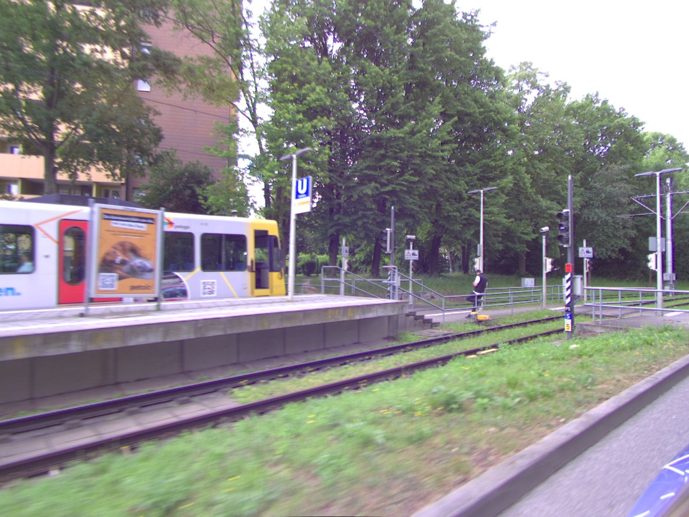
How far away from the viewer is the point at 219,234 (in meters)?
15.4

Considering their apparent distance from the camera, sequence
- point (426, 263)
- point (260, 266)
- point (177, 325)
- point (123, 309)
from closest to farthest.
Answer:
point (177, 325) < point (123, 309) < point (260, 266) < point (426, 263)

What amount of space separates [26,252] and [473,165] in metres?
25.5

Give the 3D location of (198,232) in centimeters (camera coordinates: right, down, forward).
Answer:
(-435, -75, 1261)

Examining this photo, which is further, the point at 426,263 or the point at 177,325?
the point at 426,263

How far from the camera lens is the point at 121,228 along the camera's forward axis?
353 inches

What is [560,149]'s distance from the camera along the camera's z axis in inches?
1414

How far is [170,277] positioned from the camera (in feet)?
39.5

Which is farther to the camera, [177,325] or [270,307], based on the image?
[270,307]

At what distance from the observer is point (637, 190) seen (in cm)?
3900

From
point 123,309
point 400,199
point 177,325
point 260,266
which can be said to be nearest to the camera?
point 177,325

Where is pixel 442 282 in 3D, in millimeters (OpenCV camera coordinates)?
(6381, 1482, 28013)

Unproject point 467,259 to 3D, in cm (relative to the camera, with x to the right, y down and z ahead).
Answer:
(1190, 9, 4195)

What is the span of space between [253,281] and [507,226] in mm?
24276

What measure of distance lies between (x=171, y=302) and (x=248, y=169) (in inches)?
454

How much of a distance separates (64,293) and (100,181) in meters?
25.1

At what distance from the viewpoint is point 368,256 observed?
30.7m

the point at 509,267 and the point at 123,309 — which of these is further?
the point at 509,267

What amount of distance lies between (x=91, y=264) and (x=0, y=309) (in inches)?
103

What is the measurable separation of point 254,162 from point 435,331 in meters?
11.9

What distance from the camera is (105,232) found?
8.74 m

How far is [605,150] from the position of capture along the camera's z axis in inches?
1765

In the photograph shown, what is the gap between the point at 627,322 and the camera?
10632mm
